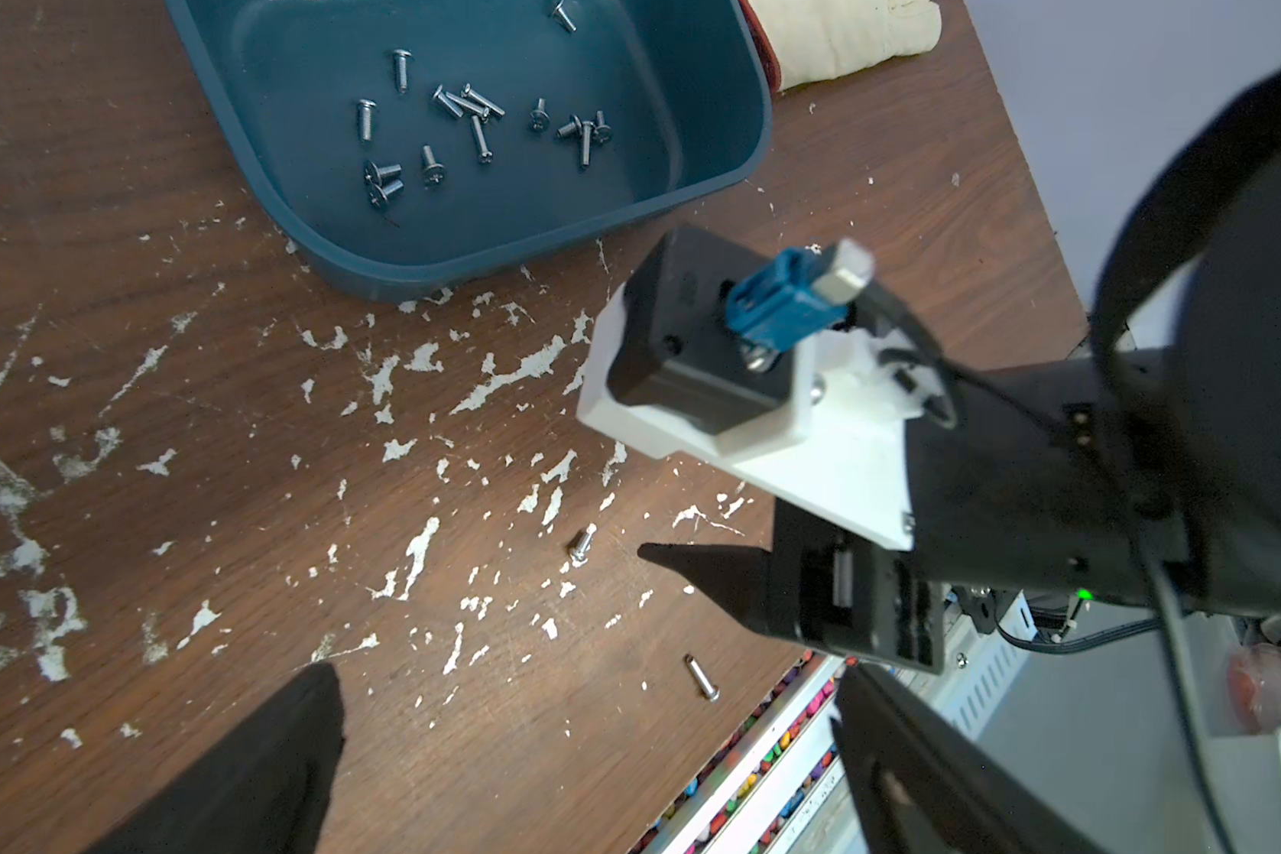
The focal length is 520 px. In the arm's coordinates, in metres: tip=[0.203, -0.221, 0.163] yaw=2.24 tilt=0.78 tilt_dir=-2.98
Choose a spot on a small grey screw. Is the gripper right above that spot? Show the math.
Small grey screw: at (401, 55)
Where the gripper would land: (436, 582)
Gap right in the image ≈ -0.032 m
Gap up in the image ≈ 0.230 m
Image right, in the arm's axes = (cos(yaw), sin(yaw)) = (cos(2.24), sin(2.24)) = (-0.620, 0.784)
Image up, in the arm's axes = (-sin(yaw), cos(yaw)) = (-0.784, -0.620)
Move = gap right × image right + gap up × image up = -0.032 × (-0.620, 0.784) + 0.230 × (-0.784, -0.620) = (-0.160, -0.168) m
Target = tip + move = (0.203, -0.221) + (-0.160, -0.168) = (0.043, -0.389) m
Distance to move = √((-0.160)² + (-0.168)²) = 0.232 m
Lined up (within 0.02 m)? 0.232 ≥ 0.02, so no
